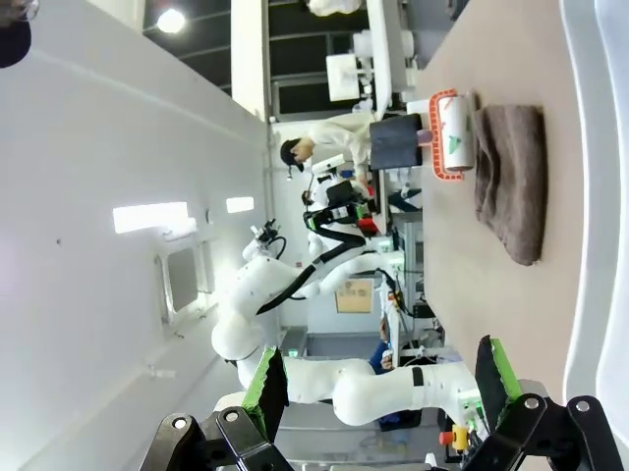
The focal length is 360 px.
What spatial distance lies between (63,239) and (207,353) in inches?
84.09

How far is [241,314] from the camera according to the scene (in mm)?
835

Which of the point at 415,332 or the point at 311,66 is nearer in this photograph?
the point at 415,332

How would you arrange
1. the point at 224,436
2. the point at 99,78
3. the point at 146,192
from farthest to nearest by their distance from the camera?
1. the point at 146,192
2. the point at 99,78
3. the point at 224,436

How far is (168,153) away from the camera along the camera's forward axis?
294.0cm

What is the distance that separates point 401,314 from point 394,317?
3.81 inches

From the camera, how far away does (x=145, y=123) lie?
2.564 m

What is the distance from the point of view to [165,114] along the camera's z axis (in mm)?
2869

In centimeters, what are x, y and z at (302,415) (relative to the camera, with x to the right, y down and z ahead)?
(-9.3, 215.8, 422.0)

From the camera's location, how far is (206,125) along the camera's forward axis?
3.753 m

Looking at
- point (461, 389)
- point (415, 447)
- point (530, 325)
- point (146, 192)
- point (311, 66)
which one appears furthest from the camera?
point (311, 66)

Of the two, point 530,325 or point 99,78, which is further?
point 99,78

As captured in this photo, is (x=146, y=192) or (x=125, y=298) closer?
(x=125, y=298)

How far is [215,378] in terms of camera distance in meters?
3.588

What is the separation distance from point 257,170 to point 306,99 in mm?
1567

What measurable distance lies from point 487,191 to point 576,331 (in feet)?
0.792

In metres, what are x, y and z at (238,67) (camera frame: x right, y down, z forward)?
(-1.234, -3.103, 5.612)

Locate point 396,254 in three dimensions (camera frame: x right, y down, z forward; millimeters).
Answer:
(557, 55, 2250)

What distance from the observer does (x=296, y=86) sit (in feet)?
19.079

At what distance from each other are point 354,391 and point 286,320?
5458 mm

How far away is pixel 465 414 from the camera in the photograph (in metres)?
0.742

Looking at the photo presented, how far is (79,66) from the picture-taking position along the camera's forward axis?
173.0cm

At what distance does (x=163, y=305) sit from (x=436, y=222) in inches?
99.85
